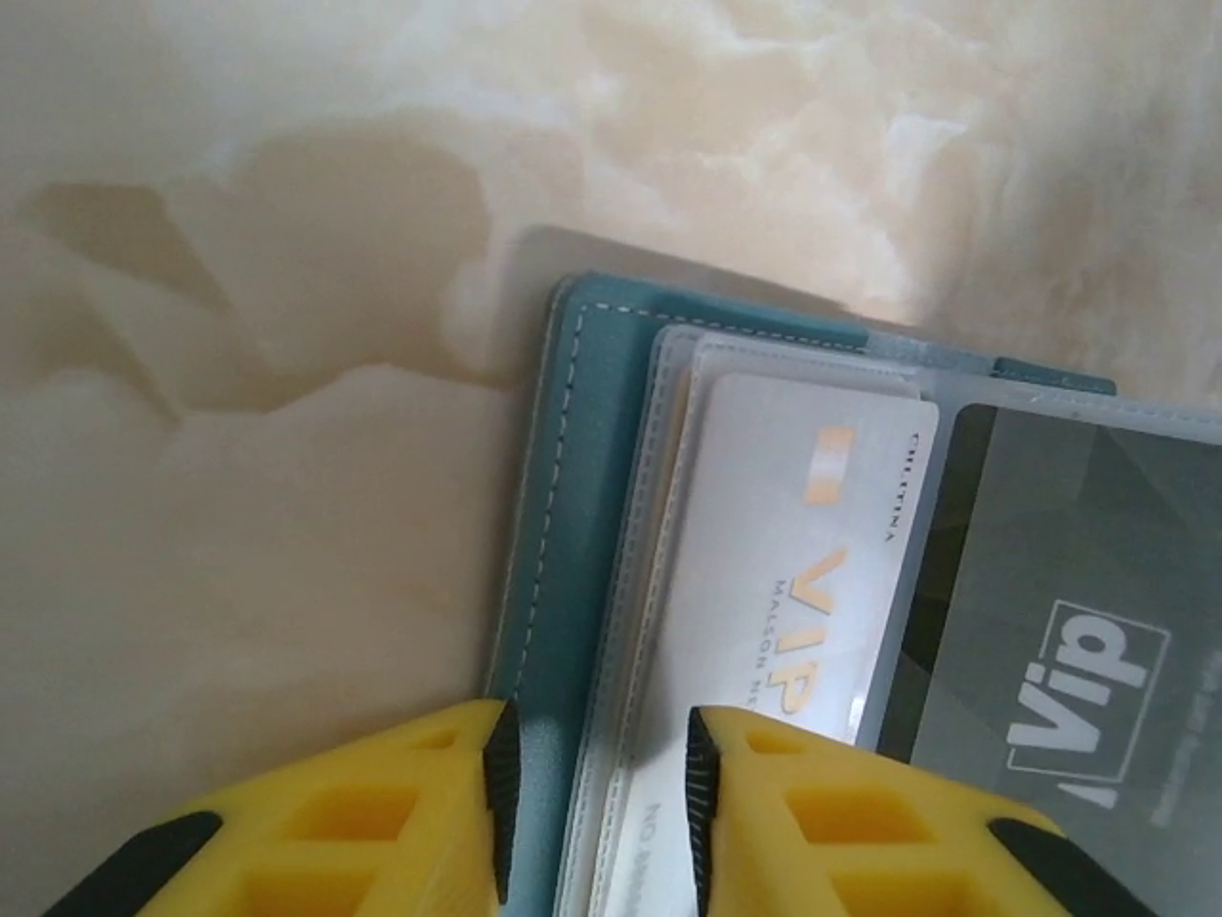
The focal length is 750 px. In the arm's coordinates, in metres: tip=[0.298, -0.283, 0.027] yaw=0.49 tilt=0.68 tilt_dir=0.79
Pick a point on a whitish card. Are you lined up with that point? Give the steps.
Whitish card: pixel (795, 554)
Where the gripper would land if it went straight down: (604, 739)
Offset right in the picture ≈ 0.031 m
Offset up in the picture ≈ 0.018 m
Picture right, in the arm's axes = (cos(yaw), sin(yaw)) = (cos(0.49), sin(0.49)) = (0.882, 0.471)
Picture up, in the arm's axes = (-sin(yaw), cos(yaw)) = (-0.471, 0.882)
Move = offset right × picture right + offset up × picture up = 0.031 × (0.882, 0.471) + 0.018 × (-0.471, 0.882) = (0.019, 0.030) m
New position = tip + move = (0.298, -0.283) + (0.019, 0.030) = (0.317, -0.253) m
Distance to move = √(0.019² + 0.030²) = 0.036 m
Lined up (within 0.02 m)? 0.036 ≥ 0.02, so no
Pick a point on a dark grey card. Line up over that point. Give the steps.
Dark grey card: pixel (1072, 593)
Where the gripper would land if it went straight down: (604, 739)
Offset right in the picture ≈ 0.074 m
Offset up in the picture ≈ 0.008 m
Picture right, in the arm's axes = (cos(yaw), sin(yaw)) = (cos(0.49), sin(0.49)) = (0.882, 0.471)
Picture up, in the arm's axes = (-sin(yaw), cos(yaw)) = (-0.471, 0.882)
Move = offset right × picture right + offset up × picture up = 0.074 × (0.882, 0.471) + 0.008 × (-0.471, 0.882) = (0.061, 0.042) m
New position = tip + move = (0.298, -0.283) + (0.061, 0.042) = (0.359, -0.241) m
Distance to move = √(0.061² + 0.042²) = 0.074 m
Lined up already (within 0.02 m)? 0.074 ≥ 0.02, so no
